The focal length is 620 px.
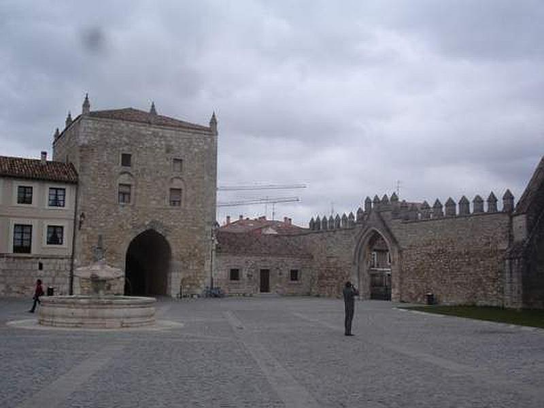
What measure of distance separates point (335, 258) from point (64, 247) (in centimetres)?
1656

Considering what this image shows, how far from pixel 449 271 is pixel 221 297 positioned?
13.9 meters

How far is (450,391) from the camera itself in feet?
26.5

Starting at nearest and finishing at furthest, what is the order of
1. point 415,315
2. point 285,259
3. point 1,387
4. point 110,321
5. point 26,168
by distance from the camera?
point 1,387, point 110,321, point 415,315, point 26,168, point 285,259

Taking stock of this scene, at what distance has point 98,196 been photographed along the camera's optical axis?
1373 inches

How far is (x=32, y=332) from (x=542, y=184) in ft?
66.4

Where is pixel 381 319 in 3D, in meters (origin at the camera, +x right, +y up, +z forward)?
(3.69, -3.90, 21.09)

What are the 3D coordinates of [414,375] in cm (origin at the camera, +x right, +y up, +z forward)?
(213, -257, 934)

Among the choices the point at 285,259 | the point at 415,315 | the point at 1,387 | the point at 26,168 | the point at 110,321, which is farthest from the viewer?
the point at 285,259

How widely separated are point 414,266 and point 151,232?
15.4 meters

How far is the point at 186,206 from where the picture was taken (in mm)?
37531

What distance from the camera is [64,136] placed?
39344 mm

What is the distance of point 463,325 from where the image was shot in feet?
61.8

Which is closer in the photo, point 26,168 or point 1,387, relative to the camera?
point 1,387

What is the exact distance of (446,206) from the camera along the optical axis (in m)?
31.0

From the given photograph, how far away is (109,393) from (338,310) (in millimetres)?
19350

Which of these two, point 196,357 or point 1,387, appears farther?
point 196,357

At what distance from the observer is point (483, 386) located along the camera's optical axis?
27.7 ft

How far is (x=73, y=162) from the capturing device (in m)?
36.0

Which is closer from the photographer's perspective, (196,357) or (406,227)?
(196,357)

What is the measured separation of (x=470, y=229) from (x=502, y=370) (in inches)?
793

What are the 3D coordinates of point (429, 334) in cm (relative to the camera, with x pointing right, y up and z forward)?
(400, -332, 1584)

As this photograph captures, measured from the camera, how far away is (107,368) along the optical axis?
9602 millimetres
